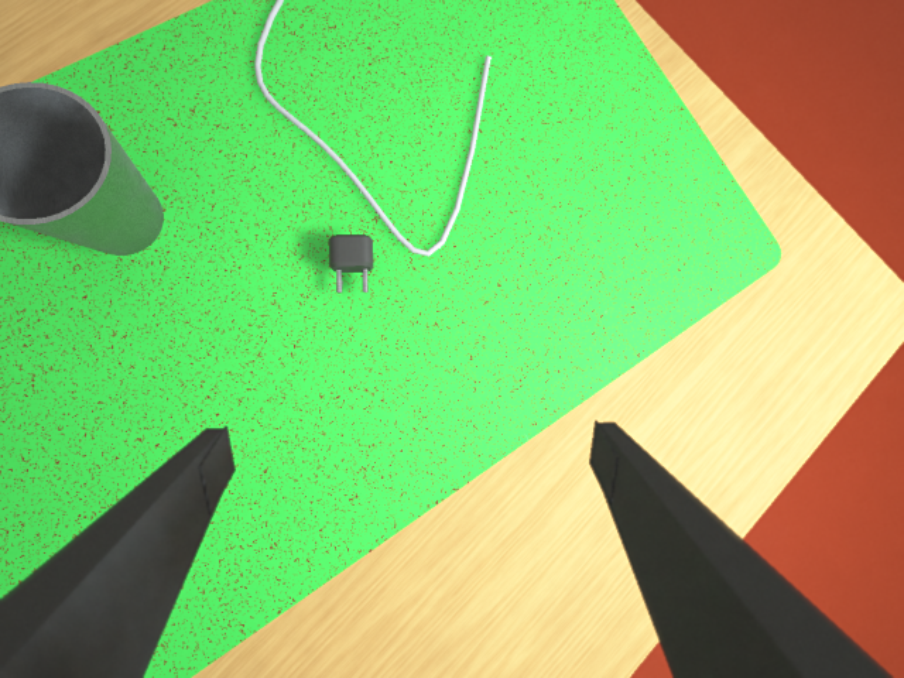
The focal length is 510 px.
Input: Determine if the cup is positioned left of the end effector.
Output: yes
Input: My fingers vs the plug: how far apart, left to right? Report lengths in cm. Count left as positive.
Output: +5.2
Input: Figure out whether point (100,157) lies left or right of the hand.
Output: left
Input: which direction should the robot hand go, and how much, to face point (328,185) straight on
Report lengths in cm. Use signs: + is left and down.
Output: +7.3, -2.6
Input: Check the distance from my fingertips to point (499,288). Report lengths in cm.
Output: 29.6
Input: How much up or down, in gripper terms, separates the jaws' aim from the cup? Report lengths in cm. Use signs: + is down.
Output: -4.3
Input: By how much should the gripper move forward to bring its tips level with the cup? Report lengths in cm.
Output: 26.9
